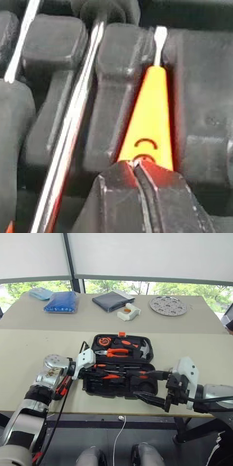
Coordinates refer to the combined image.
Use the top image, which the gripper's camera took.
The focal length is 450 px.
Query: how far apart pixel (144,17) and the yellow screwdriver at (147,113)
Use centimetres. Reply in plain English.
Result: distance from pixel (144,17) to the yellow screwdriver at (147,113) is roughly 5.5 centimeters
Query: Which is nearest the camera out of pixel (144,17) and the yellow screwdriver at (147,113)? Reply in plain English.
Result: Looking at pixel (144,17) and the yellow screwdriver at (147,113), what sits nearer the lens is the yellow screwdriver at (147,113).
Query: 20 centimeters: is pixel (30,192) farther than that from the camera? (Y/N)
Result: N
Query: From the camera, how far is pixel (60,47) (centimetres)? Reply in plain English.
Result: In camera coordinates, pixel (60,47) has a depth of 13.2 centimeters.
Query: How far into the scene is pixel (33,133), counting from the camera (centimetres)? Reply in plain English.
Result: The z-distance from the camera to pixel (33,133) is 11.8 centimeters.
